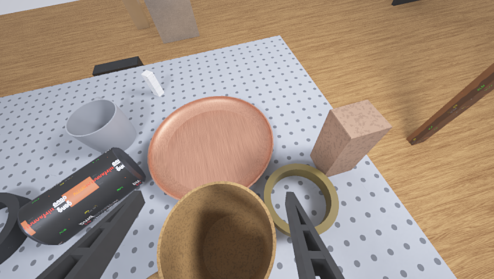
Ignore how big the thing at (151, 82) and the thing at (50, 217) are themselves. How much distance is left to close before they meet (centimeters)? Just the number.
15.1
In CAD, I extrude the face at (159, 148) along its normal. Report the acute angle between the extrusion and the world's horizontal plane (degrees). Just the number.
62
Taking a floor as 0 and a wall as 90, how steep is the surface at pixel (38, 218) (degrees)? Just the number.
26
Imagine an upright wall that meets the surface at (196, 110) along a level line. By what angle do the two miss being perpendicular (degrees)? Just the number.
26
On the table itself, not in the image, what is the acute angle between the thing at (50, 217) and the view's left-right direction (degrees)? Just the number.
44
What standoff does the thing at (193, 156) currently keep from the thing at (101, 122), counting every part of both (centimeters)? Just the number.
4.2
